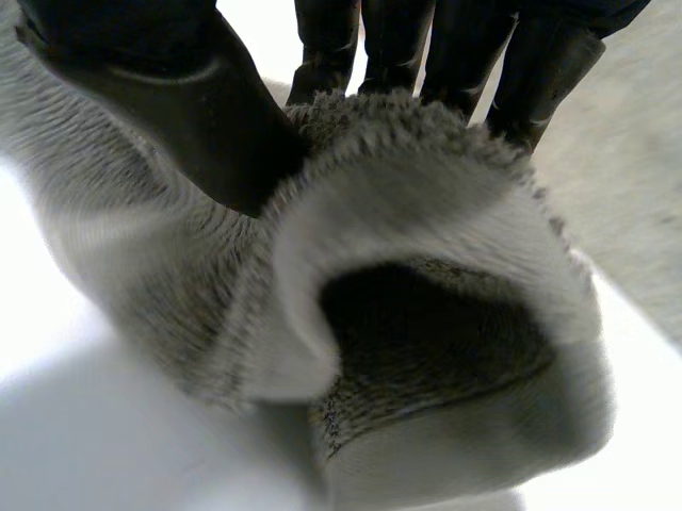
Prompt: What's the z-distance of the spot at column 666, row 204 from the camera? [centimetres] No need to be exact.
Response: 53

Prompt: Tell me how far it is between the spot at column 650, row 377 and the spot at column 666, row 204. [centimetres] No need to be exact.
Response: 23

Prompt: Tell me how far into the scene the spot at column 585, row 184 sits, measured from the camera. [centimetres] No need to be exact.
Response: 58

Prompt: What's the range from the camera to the spot at column 650, row 377? [centimetres] No need to be exact.
Response: 46

Prompt: Does the spot at column 642, row 250 fall at a range of less than 40cm from the camera? (yes/no)
Response: No

Prompt: From the camera, how far is the spot at column 675, row 318? [centimetres] No need to be exact.
Response: 56

